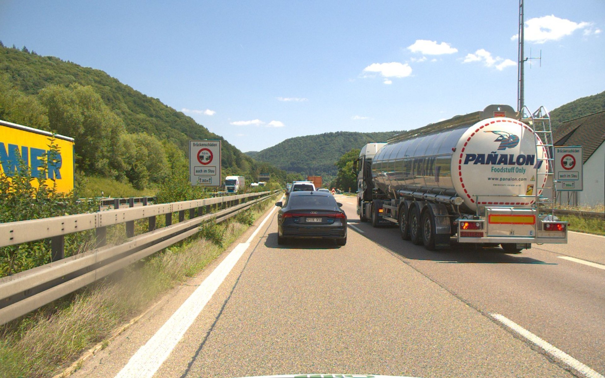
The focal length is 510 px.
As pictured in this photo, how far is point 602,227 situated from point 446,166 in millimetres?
10457

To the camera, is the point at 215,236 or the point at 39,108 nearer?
the point at 215,236

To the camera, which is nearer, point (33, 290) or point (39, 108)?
point (33, 290)

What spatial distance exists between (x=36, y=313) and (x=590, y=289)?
774 centimetres

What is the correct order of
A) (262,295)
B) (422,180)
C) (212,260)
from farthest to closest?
(422,180) → (212,260) → (262,295)

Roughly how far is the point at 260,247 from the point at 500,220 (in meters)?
5.87

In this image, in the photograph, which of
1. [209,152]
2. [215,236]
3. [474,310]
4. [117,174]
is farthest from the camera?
[117,174]

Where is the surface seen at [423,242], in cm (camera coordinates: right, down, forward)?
(316, 147, 1381)

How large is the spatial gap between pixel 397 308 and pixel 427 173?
25.1 feet

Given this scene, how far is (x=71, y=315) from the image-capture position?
16.4 feet

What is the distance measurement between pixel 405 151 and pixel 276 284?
9631 millimetres

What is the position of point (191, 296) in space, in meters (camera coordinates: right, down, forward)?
(-1.61, 1.46, 7.08)

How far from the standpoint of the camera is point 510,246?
42.6ft

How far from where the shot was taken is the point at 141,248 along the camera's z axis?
25.3 ft

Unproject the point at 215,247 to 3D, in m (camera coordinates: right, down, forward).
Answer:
(-2.08, 1.33, 11.52)

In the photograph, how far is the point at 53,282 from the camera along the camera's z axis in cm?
478

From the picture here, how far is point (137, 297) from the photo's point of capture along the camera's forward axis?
6.16 metres

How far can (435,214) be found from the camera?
41.1 feet

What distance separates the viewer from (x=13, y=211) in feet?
21.8

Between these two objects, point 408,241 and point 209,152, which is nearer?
point 408,241

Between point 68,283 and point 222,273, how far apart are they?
4.13m

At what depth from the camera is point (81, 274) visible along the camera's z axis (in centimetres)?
545

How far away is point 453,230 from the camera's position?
1215cm
